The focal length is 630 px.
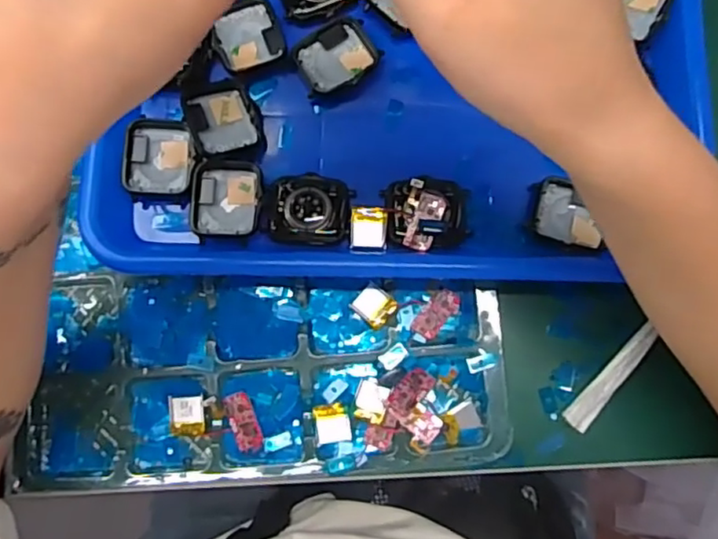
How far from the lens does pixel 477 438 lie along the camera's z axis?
33.7 cm

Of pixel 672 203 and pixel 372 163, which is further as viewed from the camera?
pixel 372 163

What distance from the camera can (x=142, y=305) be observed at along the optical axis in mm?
345

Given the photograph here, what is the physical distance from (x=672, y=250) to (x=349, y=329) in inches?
6.84

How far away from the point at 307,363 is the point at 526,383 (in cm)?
12.1

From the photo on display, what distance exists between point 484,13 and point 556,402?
23.5cm

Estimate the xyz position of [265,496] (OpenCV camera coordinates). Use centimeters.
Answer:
(-7.4, 18.2, 50.1)

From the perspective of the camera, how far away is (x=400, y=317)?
342 millimetres

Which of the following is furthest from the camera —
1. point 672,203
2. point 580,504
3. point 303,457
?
point 580,504

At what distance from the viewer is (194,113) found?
0.335 m

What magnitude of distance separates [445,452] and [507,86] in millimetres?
209

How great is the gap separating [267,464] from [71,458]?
0.348ft

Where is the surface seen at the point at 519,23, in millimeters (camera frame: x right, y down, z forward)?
(44, -68, 174)

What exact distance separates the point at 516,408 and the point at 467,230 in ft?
0.335

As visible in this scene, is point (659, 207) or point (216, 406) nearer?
point (659, 207)

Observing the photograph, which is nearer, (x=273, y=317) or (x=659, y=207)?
(x=659, y=207)

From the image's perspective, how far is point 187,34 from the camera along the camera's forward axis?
6.23 inches

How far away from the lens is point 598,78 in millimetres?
183

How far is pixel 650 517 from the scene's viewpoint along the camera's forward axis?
69.1 centimetres

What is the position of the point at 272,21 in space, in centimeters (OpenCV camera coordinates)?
(-4.8, -13.8, 34.9)

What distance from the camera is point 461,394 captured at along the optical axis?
1.115 ft

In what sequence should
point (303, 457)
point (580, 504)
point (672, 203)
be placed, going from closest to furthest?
point (672, 203)
point (303, 457)
point (580, 504)

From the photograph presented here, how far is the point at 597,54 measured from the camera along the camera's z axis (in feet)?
0.589
